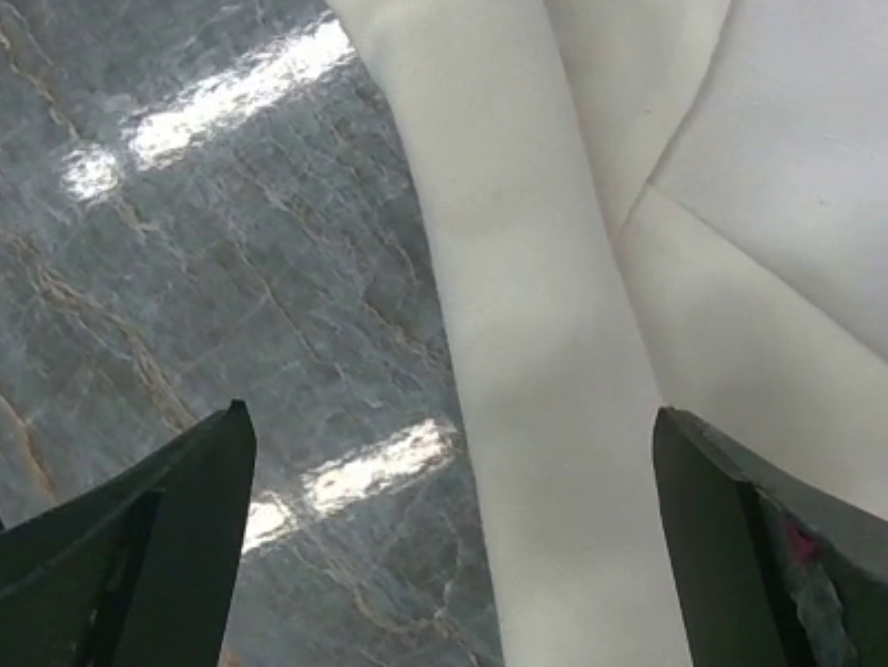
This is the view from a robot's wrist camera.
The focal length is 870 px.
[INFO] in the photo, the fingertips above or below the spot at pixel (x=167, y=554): Above
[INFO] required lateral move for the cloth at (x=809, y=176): Right
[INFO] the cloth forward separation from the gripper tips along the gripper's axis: 8 cm
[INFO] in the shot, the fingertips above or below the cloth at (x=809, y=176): Below
